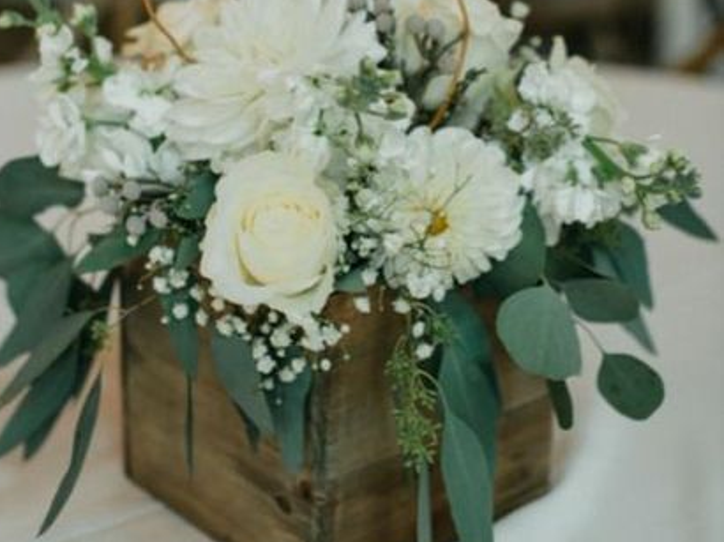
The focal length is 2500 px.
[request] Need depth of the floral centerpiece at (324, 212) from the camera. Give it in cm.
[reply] roughly 112.5 cm
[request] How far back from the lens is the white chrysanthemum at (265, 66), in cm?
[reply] roughly 117.3 cm
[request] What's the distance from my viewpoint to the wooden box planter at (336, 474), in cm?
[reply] roughly 120.9 cm
